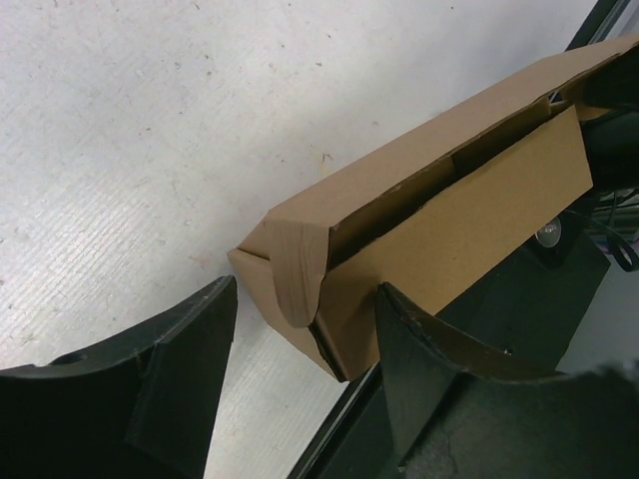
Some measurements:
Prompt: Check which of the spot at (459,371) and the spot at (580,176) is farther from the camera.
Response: spot at (580,176)

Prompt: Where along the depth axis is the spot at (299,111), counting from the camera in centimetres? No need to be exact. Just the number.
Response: 25

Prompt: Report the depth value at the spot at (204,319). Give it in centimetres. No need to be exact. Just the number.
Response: 11

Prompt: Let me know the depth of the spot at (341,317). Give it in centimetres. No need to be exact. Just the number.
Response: 14

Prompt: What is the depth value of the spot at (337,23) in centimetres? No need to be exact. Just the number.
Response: 26

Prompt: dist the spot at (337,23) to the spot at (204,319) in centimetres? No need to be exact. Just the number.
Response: 23

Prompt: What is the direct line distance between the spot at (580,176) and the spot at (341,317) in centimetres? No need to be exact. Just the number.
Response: 15

